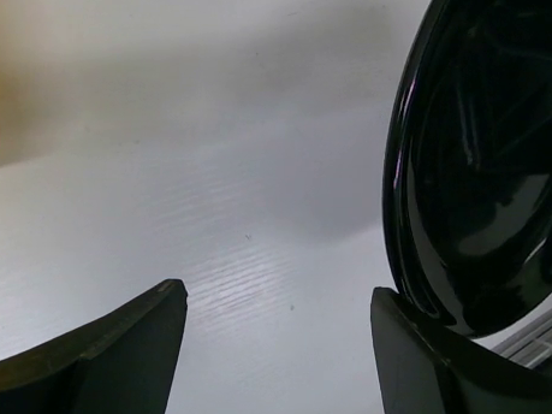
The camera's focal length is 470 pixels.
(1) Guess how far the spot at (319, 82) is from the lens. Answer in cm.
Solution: 30.6 cm
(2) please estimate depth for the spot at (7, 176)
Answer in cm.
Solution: 22.7 cm
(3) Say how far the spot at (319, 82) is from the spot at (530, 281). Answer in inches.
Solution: 7.0 in
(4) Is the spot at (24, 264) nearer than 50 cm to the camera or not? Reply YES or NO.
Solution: YES
